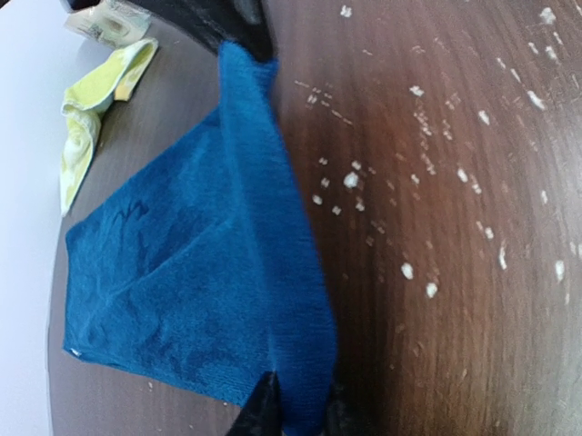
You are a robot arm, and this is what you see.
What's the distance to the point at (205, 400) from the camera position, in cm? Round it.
It's about 13 cm away.
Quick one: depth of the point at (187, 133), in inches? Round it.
Roughly 7 in from the viewpoint.
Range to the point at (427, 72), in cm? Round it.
Estimated at 10 cm.
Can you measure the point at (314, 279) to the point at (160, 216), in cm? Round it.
Estimated: 12 cm.
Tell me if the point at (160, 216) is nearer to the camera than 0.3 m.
yes
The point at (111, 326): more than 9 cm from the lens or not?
yes
